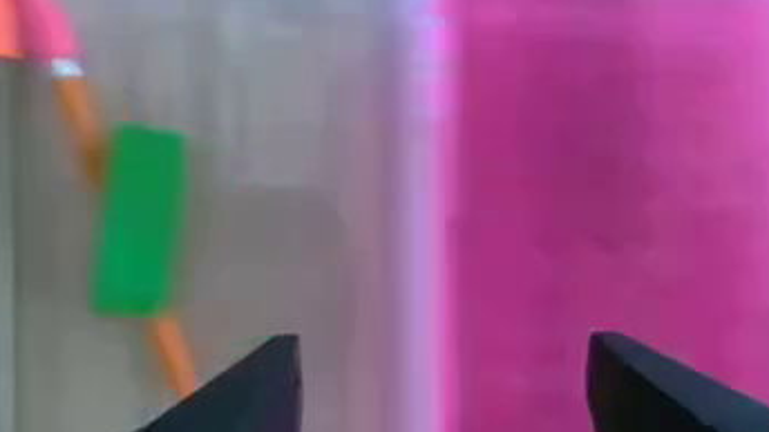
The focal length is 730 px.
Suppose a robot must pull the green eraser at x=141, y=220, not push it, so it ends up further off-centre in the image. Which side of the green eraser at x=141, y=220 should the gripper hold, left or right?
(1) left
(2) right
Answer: (1) left
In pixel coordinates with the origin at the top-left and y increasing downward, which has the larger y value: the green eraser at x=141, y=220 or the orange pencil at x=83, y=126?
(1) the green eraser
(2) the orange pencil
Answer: (1) the green eraser
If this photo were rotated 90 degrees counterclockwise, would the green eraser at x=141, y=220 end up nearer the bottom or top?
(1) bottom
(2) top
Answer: (1) bottom
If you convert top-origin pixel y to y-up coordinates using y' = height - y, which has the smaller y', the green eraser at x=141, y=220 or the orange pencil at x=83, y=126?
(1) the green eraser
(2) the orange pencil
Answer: (1) the green eraser
